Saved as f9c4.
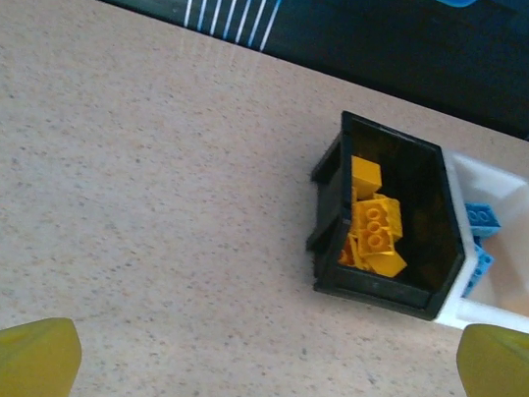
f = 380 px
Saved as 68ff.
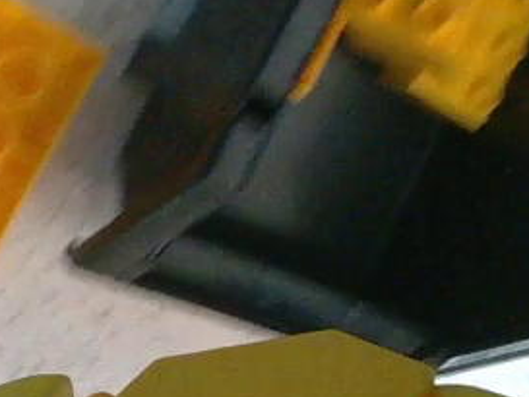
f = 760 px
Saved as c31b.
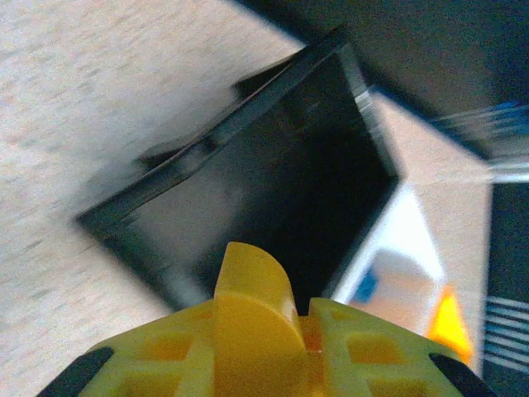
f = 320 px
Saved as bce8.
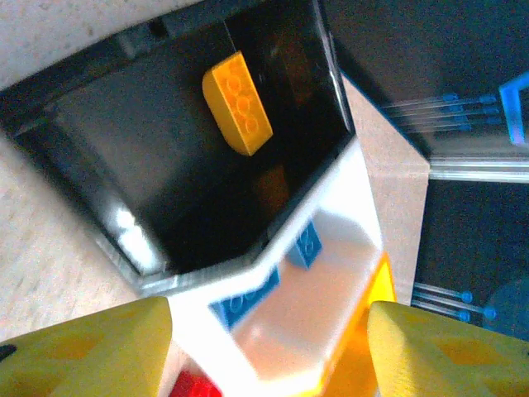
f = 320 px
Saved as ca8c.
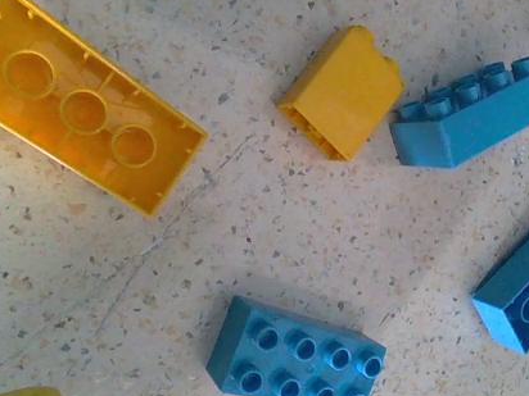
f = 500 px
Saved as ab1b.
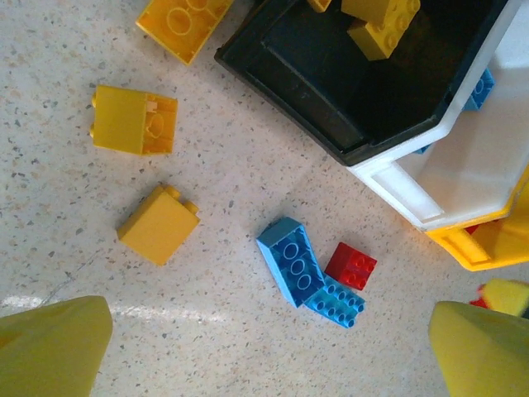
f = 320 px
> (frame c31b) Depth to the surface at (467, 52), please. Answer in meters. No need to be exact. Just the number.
0.29
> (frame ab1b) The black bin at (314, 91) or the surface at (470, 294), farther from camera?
surface at (470, 294)
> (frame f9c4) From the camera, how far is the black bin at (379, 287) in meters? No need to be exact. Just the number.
0.33
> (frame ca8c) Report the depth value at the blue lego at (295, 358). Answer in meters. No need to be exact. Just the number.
0.18
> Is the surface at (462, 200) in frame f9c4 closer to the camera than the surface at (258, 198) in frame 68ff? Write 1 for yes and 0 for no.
0
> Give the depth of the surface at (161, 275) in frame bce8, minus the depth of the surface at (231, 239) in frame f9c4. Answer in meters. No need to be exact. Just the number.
-0.18
